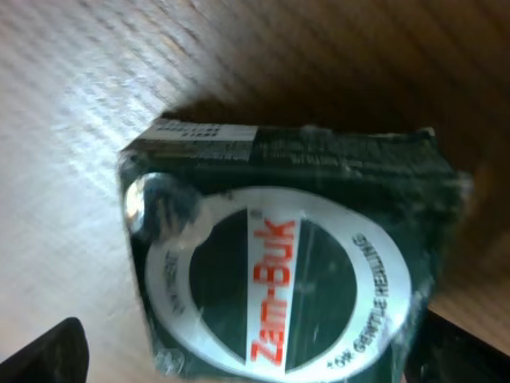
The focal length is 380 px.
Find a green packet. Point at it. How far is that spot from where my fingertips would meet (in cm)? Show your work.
Where the fingertips would meet: pixel (230, 343), depth ~ 9.5 cm
Green packet: pixel (292, 220), depth ~ 6.5 cm
Ahead = object depth - fingertip depth = 6.5 - 9.5 = -3.0 cm
Right of the fingertips ~ 1.1 cm
Down from the fingertips ~ -3.2 cm
Straight-line distance = sqrt(ahead**2 + right**2 + down**2) = sqrt((-3.0)**2 + 1.1**2 + (-3.2)**2) = 4.5 cm
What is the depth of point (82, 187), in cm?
10.2
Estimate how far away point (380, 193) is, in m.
0.061
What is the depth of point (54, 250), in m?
0.116
